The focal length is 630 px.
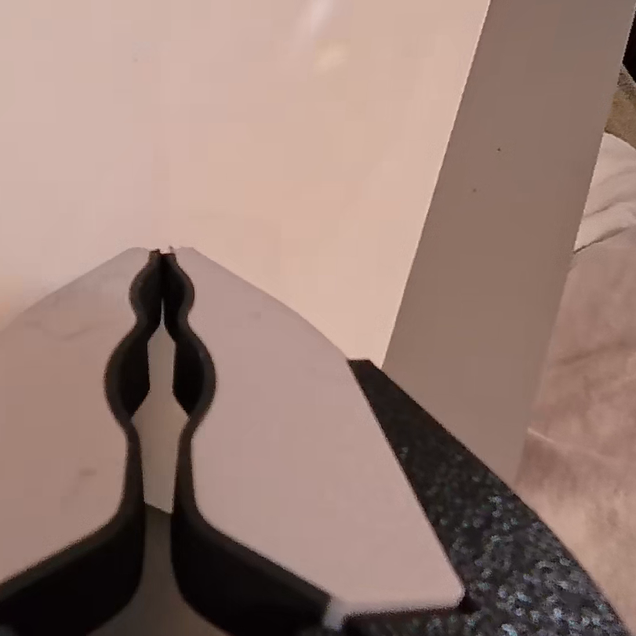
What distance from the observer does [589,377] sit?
0.311m

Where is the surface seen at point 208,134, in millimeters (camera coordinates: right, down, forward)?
(-29, -47, 157)

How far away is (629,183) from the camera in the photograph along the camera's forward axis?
1.415ft

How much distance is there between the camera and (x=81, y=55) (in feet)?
0.441

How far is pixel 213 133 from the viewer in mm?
158

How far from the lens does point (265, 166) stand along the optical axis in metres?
0.169

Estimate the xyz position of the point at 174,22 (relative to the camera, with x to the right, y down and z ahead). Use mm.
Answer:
(-37, -74, 153)

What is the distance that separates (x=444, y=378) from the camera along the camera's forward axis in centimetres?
21.1

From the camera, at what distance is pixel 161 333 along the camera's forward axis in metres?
0.142

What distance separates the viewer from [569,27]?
28.2 cm

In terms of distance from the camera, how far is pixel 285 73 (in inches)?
6.97
